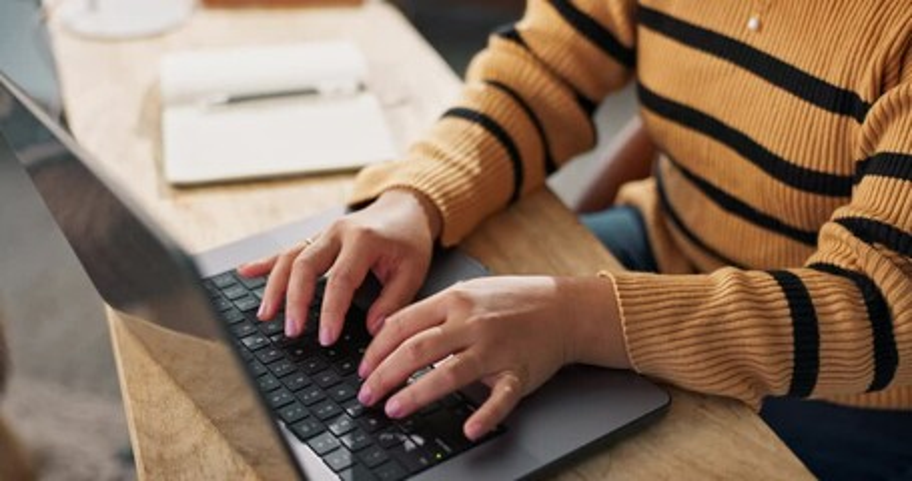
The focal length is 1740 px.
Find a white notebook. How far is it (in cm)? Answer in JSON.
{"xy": [269, 113], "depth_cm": 123.4}
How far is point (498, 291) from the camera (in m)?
0.987
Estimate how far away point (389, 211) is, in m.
1.067
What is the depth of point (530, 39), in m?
1.191
